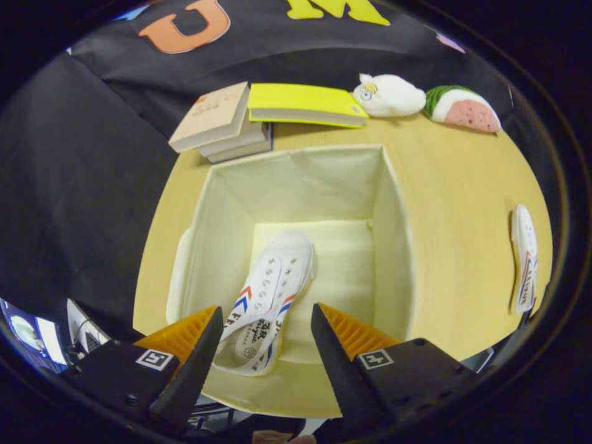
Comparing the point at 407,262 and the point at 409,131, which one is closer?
the point at 407,262

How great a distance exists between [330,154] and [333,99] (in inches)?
13.41

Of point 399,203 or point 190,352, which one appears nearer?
point 190,352

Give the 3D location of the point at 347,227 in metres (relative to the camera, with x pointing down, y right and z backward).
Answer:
(0.009, 0.084, -0.322)

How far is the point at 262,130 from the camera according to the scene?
0.361 m

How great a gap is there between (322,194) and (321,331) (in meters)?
0.193

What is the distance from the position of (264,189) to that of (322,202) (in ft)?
0.274

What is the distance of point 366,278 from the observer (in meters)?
0.279

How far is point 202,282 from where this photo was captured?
199mm

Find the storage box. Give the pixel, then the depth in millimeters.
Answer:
[301, 185], 245 millimeters

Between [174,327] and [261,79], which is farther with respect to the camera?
[261,79]

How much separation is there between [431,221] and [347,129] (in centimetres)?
30.5

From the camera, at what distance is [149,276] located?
0.351 meters

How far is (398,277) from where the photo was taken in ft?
0.551

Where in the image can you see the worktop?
(457, 204)

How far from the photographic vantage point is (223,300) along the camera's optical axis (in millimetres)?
234

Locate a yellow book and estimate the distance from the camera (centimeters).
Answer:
(305, 103), 36.2 centimeters

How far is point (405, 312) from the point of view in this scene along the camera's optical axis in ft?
0.439

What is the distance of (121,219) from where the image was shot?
22.66 inches

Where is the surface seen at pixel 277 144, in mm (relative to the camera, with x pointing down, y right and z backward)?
(-208, -38, -439)
